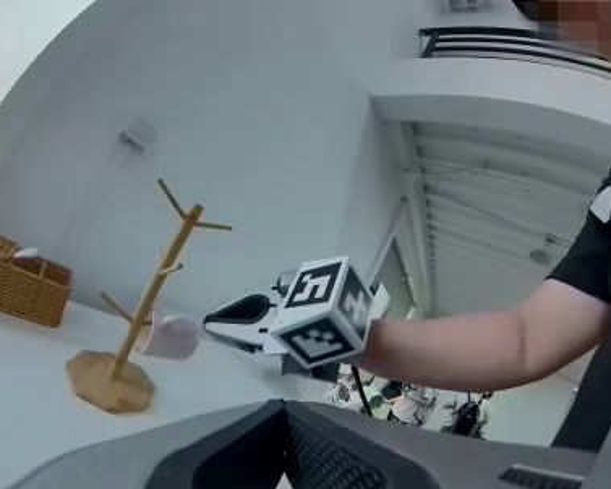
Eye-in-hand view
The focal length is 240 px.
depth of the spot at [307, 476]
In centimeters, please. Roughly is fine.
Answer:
7 cm
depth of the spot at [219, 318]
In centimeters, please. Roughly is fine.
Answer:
28 cm
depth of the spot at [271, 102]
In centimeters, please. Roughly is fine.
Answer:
97 cm
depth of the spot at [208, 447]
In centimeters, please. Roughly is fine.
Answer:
6 cm
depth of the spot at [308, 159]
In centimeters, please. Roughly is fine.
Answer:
121 cm
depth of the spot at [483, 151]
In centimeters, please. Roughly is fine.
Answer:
164 cm
